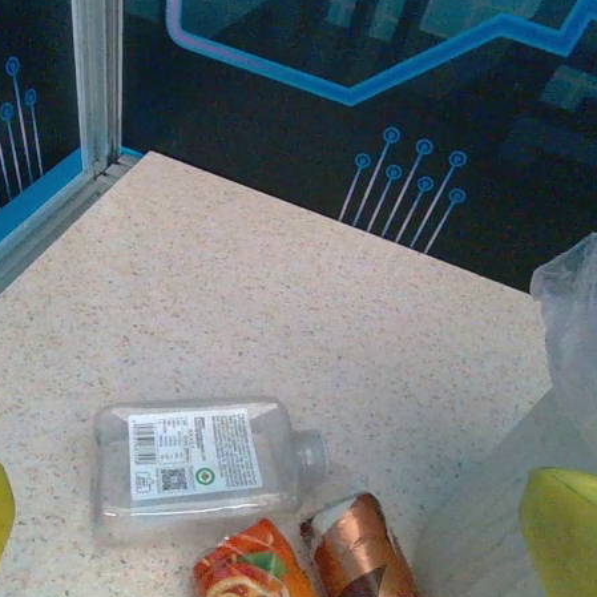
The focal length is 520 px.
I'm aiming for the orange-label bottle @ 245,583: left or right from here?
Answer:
Measured against the claw, the orange-label bottle @ 245,583 lies left.
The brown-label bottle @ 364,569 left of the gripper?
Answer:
No
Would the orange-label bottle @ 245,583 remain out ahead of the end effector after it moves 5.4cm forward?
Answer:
Yes
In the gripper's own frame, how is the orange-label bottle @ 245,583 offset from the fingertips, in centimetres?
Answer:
Measured from the fingertips in the tool frame, the orange-label bottle @ 245,583 lies 1.1cm to the left, 20.2cm down and 12.1cm forward.
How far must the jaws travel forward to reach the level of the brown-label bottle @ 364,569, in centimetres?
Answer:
The brown-label bottle @ 364,569 lies ahead of the gripper tips, along the gripper axis, by 13.6cm.
